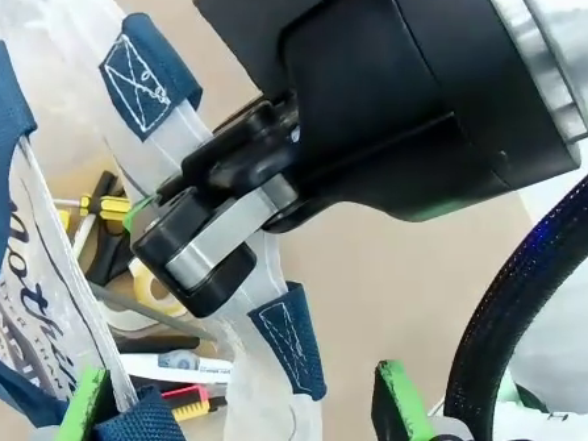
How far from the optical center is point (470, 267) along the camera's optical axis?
59.8 cm

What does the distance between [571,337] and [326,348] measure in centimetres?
48.8

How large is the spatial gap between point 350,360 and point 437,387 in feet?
0.444

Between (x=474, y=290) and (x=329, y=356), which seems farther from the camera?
(x=474, y=290)

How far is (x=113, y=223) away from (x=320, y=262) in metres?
0.221

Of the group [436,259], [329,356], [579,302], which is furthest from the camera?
[579,302]

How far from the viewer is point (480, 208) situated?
24.86 inches

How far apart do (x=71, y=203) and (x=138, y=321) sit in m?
0.116

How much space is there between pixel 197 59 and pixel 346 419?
1.348ft

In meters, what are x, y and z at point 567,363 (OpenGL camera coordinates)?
(0.483, -0.238, -0.711)

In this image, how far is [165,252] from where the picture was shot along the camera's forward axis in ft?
0.392

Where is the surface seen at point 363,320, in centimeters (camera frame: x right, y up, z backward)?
(7.7, -10.7, -50.6)

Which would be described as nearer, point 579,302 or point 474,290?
point 474,290

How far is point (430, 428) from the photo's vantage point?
106mm

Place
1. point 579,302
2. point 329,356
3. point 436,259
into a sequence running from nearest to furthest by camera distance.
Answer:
point 329,356
point 436,259
point 579,302

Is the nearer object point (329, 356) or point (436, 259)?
point (329, 356)

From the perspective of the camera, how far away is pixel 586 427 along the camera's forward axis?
0.560m

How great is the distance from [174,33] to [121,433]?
45.6 cm

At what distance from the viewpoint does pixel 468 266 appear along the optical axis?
598 mm

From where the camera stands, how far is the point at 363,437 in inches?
18.77

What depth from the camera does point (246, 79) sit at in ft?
1.643

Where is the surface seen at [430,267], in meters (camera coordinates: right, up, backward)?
(0.168, -0.056, -0.565)

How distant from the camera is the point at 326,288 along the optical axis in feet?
1.616
